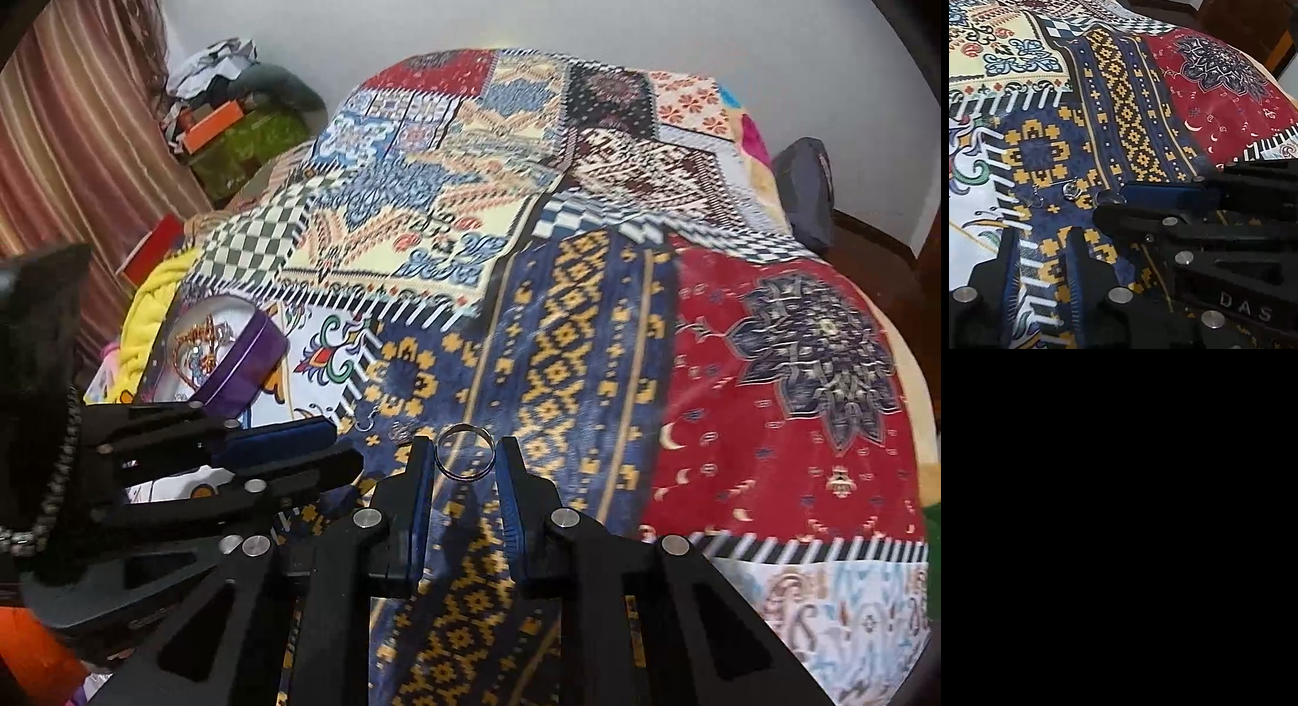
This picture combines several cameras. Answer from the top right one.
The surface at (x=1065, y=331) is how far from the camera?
5 inches

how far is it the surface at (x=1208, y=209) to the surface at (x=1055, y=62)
5 inches

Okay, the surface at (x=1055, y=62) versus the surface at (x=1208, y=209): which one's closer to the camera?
the surface at (x=1208, y=209)

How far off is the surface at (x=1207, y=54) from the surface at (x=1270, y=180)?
7 inches

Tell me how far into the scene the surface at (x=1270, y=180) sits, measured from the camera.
6 inches

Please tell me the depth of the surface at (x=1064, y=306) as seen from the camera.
5 inches

